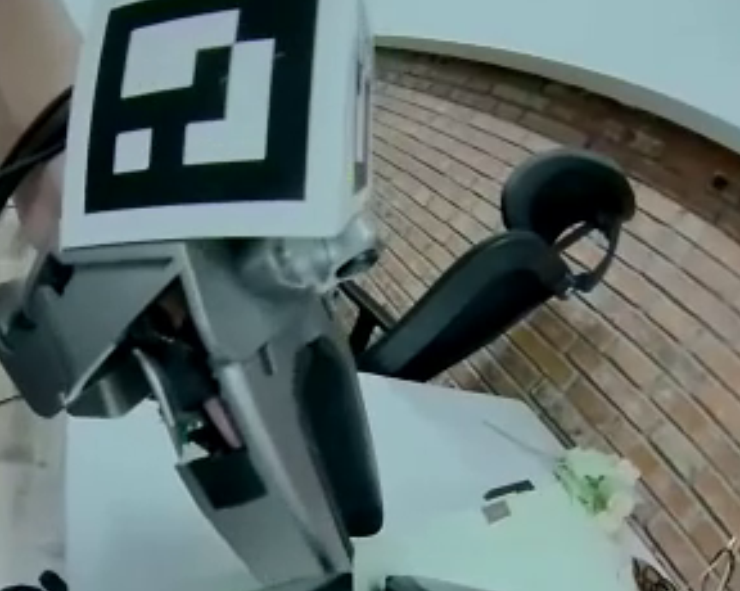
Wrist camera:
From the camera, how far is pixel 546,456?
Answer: 23.7 inches
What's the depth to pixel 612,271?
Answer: 30.6 inches
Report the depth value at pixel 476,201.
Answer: 43.7 inches
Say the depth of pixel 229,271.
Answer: 4.3 inches
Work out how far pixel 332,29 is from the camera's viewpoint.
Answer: 3.6 inches
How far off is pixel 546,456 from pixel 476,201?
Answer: 29.2 inches
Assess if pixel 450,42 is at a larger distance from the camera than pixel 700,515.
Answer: Yes
